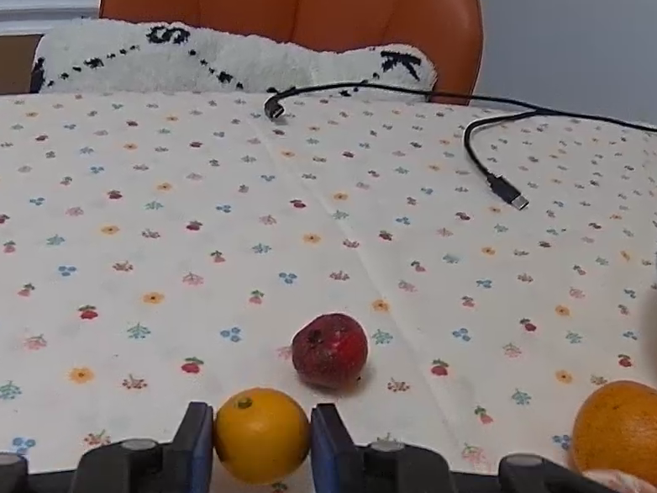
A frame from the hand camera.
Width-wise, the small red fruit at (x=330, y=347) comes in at 1.0 in.
